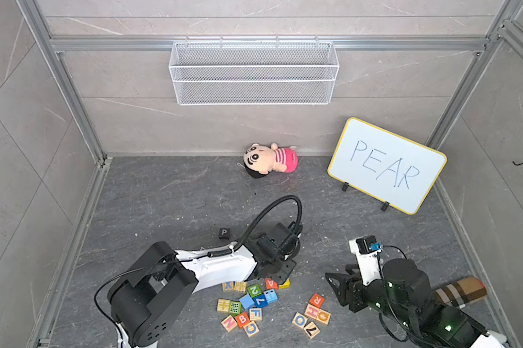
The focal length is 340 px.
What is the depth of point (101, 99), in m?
1.093
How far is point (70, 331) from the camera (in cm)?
85.5
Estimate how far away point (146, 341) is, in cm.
49.4
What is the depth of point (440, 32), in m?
0.931
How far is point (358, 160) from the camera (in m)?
1.079
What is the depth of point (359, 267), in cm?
68.4
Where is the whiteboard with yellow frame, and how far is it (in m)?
(400, 171), 1.025 m
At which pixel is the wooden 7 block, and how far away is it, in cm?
(311, 329), 83.7 cm
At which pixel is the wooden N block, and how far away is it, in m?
(230, 323), 0.849 m
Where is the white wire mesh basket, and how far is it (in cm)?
(298, 78), 95.5 cm
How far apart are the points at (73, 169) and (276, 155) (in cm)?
65.7
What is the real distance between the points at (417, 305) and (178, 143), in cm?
91.5
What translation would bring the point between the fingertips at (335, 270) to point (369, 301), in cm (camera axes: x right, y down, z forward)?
3.9, 3.2, -10.9
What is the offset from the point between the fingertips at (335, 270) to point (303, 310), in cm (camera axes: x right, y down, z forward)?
-5.7, 12.6, 9.5
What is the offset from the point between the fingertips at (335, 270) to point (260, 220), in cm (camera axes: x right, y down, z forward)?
-17.2, -12.2, -7.8
